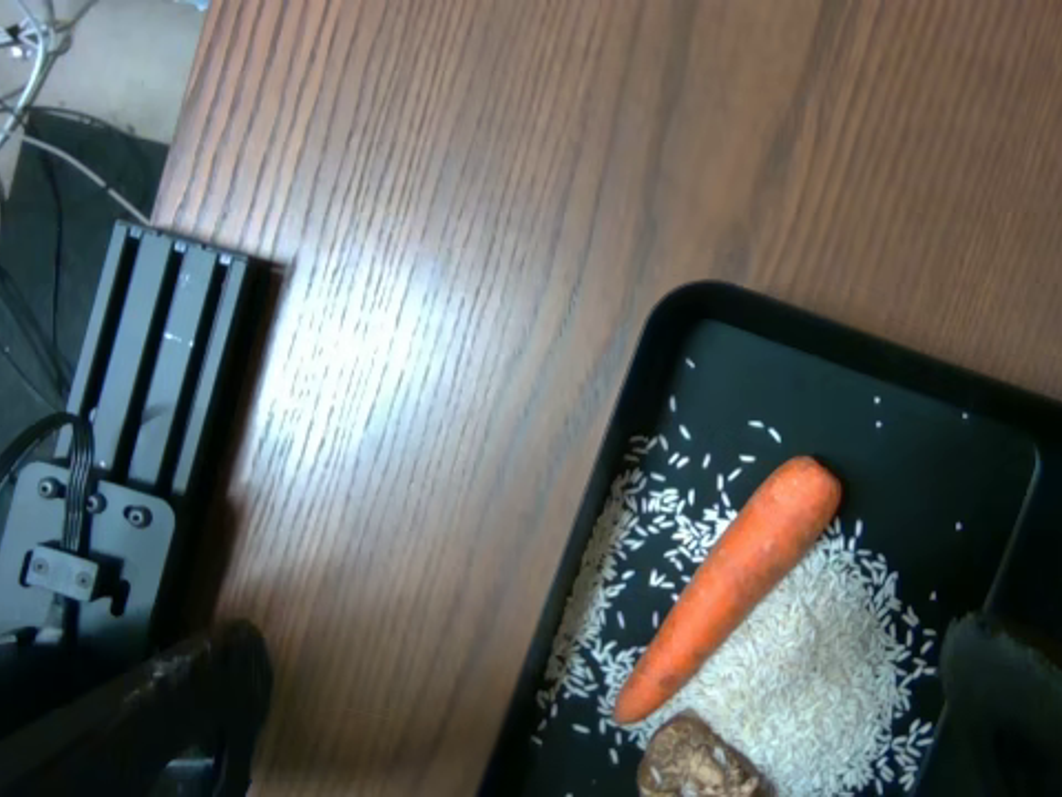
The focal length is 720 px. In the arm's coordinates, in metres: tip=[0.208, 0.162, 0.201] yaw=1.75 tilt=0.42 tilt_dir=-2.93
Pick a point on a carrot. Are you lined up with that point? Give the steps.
Carrot: at (771, 534)
Where the gripper would land: (611, 465)
Gap right in the image ≈ 0.062 m
Gap up in the image ≈ -0.023 m
Image right, in the arm's axes = (cos(yaw), sin(yaw)) = (cos(1.75), sin(1.75)) = (-0.178, 0.984)
Image up, in the arm's axes = (-sin(yaw), cos(yaw)) = (-0.984, -0.178)
Move = gap right × image right + gap up × image up = 0.062 × (-0.178, 0.984) + (-0.023) × (-0.984, -0.178) = (0.012, 0.065) m
Goal = tip + move = (0.208, 0.162) + (0.012, 0.065) = (0.220, 0.227) m
Distance to move = √(0.012² + 0.065²) = 0.066 m
Lined up (within 0.02 m)? 0.066 ≥ 0.02, so no
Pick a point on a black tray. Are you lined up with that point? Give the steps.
Black tray: at (983, 468)
Where the gripper would land: (611, 465)
Gap right in the image ≈ 0.156 m
Gap up in the image ≈ 0.000 m
Image right, in the arm's axes = (cos(yaw), sin(yaw)) = (cos(1.75), sin(1.75)) = (-0.178, 0.984)
Image up, in the arm's axes = (-sin(yaw), cos(yaw)) = (-0.984, -0.178)
Move = gap right × image right + gap up × image up = 0.156 × (-0.178, 0.984) + 0.000 × (-0.984, -0.178) = (-0.028, 0.154) m
Goal = tip + move = (0.208, 0.162) + (-0.028, 0.154) = (0.180, 0.316) m
Distance to move = √((-0.028)² + 0.154²) = 0.157 m
Lined up (within 0.02 m)? 0.157 ≥ 0.02, so no
